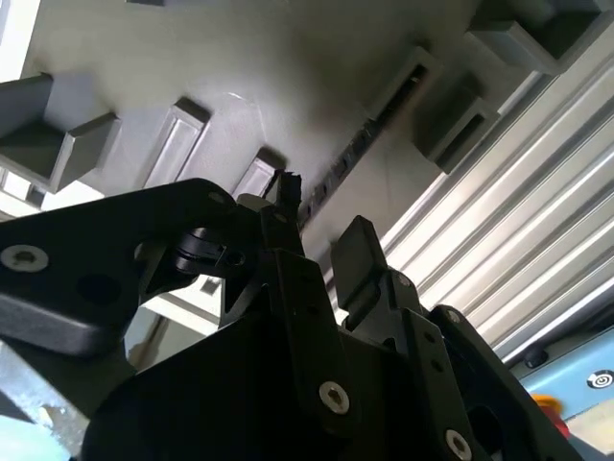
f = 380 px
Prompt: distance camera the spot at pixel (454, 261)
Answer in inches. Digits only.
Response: 10

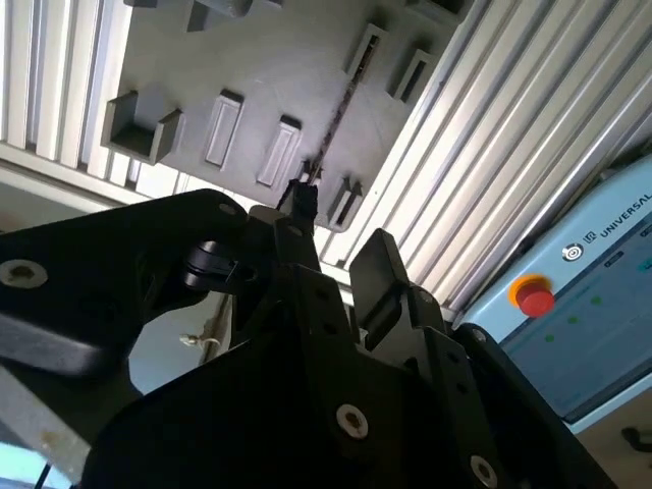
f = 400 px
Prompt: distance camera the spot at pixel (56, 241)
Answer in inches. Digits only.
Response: 3

